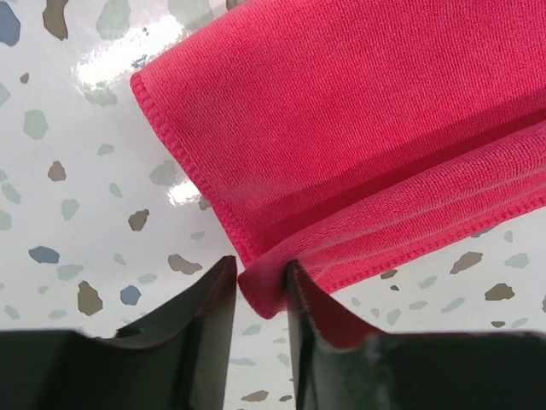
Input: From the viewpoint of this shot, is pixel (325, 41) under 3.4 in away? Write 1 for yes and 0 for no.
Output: 0
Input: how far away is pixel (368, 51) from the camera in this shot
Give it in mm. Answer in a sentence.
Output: The estimated depth of pixel (368, 51) from the camera is 130 mm.
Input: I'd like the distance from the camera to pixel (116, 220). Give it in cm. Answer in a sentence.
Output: The range from the camera to pixel (116, 220) is 17.6 cm.
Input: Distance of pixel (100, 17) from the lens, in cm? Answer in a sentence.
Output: Relative to the camera, pixel (100, 17) sits at a depth of 13.4 cm.
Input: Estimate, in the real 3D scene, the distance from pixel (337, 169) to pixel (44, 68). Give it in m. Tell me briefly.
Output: Straight-line distance, pixel (337, 169) to pixel (44, 68): 0.135 m.
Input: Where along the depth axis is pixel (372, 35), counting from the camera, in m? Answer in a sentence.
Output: Seen from the camera, pixel (372, 35) lies at a depth of 0.128 m.
